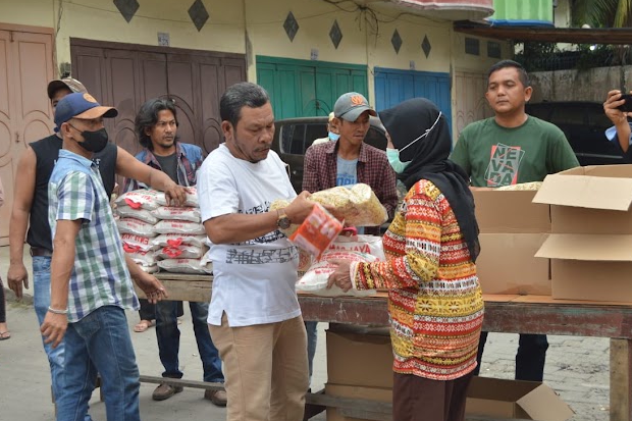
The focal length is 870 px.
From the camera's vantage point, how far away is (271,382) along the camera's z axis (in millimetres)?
3859

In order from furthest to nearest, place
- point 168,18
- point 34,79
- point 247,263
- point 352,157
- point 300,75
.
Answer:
point 300,75
point 168,18
point 34,79
point 352,157
point 247,263

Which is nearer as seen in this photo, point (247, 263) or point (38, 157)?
point (247, 263)

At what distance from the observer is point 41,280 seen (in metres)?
4.45

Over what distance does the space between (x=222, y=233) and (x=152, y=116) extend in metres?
2.32

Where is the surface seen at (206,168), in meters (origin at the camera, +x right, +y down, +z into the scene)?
(-0.44, -0.17, 3.52)

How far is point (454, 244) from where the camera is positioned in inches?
125

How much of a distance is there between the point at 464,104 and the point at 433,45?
1914mm

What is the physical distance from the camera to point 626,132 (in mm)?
4569

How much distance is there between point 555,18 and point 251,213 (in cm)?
2401

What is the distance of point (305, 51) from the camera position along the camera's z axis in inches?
610

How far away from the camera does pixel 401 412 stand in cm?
327

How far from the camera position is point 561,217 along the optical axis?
3707mm

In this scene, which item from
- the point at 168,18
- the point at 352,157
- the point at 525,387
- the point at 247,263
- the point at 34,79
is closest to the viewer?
the point at 247,263

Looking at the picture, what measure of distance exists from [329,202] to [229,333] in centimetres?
68

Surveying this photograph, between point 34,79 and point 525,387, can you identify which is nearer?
point 525,387

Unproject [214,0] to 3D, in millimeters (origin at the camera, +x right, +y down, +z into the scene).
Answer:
(-1567, -3245, 13433)

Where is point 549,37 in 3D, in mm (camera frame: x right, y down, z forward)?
(5358, -3969, 19879)

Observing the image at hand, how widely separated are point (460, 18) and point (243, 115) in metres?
16.7

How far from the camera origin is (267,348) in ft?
11.7

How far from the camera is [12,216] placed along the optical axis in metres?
4.53

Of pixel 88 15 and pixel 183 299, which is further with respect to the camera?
pixel 88 15

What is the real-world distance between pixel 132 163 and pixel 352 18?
12610mm
